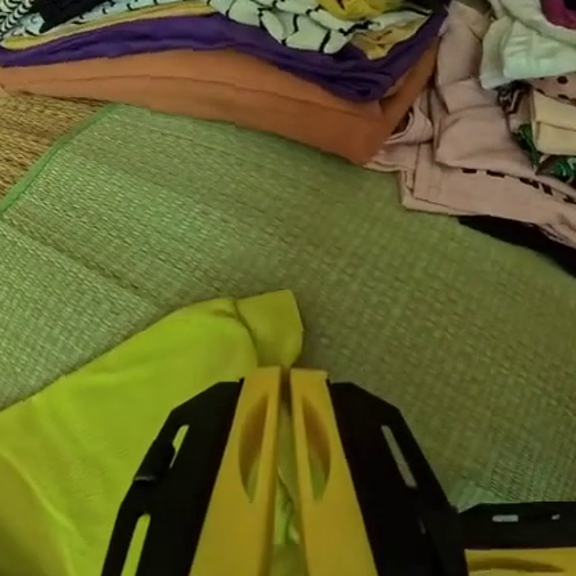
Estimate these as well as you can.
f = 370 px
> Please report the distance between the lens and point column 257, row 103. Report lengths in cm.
It's roughly 33.5 cm from the lens.
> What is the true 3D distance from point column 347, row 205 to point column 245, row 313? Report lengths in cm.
roughly 15.2 cm
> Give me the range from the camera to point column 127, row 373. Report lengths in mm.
About 270 mm from the camera.
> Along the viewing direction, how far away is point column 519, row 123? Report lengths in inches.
Maybe 13.2 in.
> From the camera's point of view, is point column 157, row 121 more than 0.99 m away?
nope
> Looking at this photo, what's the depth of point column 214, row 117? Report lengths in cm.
38.4 cm or so.
